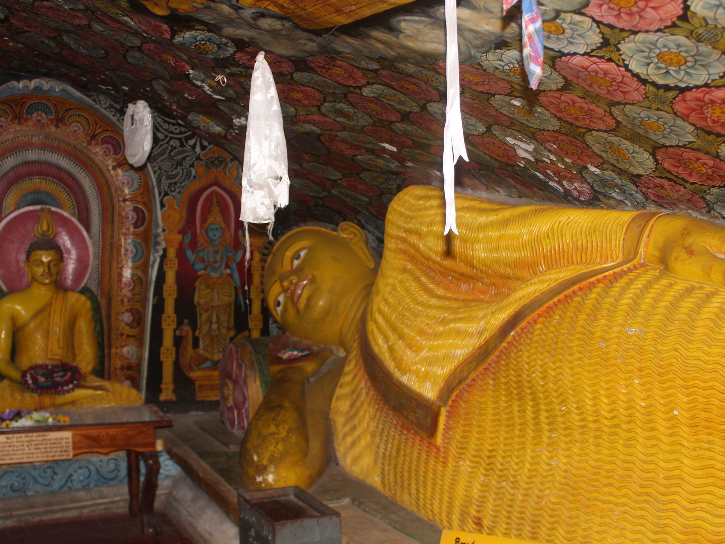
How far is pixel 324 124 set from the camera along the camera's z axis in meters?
3.63

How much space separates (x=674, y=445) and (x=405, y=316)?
4.17ft

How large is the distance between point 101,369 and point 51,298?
578mm

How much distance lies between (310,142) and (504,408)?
2.06 metres

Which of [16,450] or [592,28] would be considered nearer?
[592,28]

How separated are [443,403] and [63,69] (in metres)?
3.21

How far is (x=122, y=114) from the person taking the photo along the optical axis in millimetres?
4838

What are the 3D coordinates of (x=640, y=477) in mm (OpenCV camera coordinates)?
(733, 542, 1984)

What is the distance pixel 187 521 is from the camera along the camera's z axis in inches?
155

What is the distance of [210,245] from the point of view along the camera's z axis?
511cm

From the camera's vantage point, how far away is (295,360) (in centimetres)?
383

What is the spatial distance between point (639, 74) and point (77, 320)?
3.88m

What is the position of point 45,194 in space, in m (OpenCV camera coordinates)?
(-2.03, -0.50, 4.76)

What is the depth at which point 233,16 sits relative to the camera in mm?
2676

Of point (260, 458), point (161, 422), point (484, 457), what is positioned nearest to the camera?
point (484, 457)

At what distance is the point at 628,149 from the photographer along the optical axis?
7.83ft

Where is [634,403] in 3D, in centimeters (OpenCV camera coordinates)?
(72, 35, 200)

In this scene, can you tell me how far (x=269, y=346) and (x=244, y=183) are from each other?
1.89 meters

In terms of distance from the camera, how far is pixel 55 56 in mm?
4132

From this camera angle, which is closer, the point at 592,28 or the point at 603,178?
the point at 592,28

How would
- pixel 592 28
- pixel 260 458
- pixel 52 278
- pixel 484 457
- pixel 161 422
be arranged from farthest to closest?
1. pixel 52 278
2. pixel 161 422
3. pixel 260 458
4. pixel 484 457
5. pixel 592 28

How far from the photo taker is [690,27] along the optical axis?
66.9 inches

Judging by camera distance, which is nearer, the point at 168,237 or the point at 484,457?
the point at 484,457
